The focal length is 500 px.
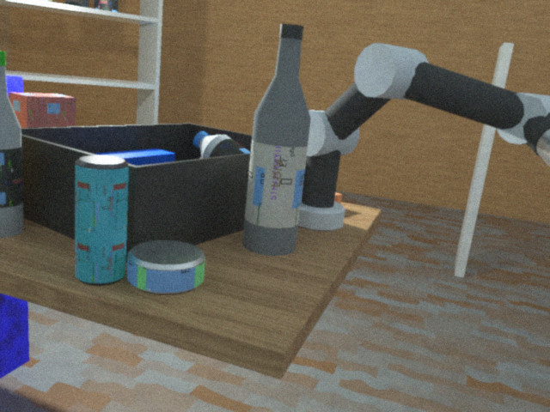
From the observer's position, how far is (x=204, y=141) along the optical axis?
2.826ft

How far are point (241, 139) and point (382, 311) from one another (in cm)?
128.2

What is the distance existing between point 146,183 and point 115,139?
350 millimetres

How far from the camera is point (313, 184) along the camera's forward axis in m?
0.815

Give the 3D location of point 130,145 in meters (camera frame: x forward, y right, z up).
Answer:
(0.932, -0.269, 0.113)

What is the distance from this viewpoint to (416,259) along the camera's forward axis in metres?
2.670

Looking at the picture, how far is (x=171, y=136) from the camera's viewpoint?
1013 mm

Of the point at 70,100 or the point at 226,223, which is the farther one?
the point at 70,100

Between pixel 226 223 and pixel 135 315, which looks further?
pixel 226 223

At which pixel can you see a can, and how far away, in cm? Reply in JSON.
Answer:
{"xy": [100, 219], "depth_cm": 51.6}

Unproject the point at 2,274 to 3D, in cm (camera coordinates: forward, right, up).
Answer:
(55.4, -30.1, -7.5)

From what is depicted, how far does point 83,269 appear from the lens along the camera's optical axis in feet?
1.744

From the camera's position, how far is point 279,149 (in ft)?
2.118

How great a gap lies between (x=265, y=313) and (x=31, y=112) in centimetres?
56.6

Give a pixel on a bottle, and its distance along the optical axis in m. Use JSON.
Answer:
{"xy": [278, 155], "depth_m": 0.648}

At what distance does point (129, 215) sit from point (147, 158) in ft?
0.964

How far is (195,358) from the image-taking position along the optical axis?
5.113 feet

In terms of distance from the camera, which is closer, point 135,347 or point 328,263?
point 328,263

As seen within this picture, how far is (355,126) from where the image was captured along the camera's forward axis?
764 millimetres
